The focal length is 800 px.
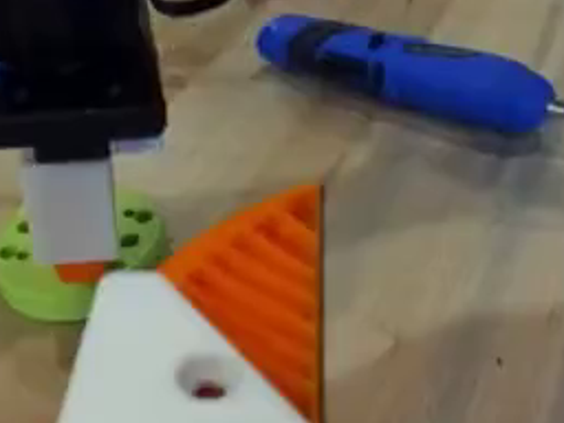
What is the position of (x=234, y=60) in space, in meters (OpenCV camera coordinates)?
(-0.034, -0.111, 0.585)

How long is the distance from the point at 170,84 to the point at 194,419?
45.9 centimetres

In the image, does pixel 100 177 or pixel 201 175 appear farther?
pixel 201 175

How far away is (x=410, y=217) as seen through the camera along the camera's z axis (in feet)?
1.450

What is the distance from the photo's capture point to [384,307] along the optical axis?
390 mm

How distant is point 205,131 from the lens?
0.515 m

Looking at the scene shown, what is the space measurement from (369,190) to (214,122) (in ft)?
0.401

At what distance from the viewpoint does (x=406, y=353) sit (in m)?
0.368

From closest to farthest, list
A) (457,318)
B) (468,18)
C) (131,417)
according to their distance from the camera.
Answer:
(131,417) < (457,318) < (468,18)

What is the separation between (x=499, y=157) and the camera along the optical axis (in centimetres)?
48.0

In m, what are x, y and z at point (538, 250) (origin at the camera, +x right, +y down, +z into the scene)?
(0.134, 0.020, 0.416)

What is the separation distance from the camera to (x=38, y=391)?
36.3 cm

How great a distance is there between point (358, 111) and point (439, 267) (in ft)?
0.501

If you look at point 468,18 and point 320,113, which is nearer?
point 320,113

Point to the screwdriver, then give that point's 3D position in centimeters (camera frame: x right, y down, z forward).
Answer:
(404, 71), at (7.7, -8.8, 49.8)

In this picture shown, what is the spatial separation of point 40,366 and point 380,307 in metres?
0.161

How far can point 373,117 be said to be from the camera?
520mm

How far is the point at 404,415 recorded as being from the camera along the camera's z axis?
0.343 meters
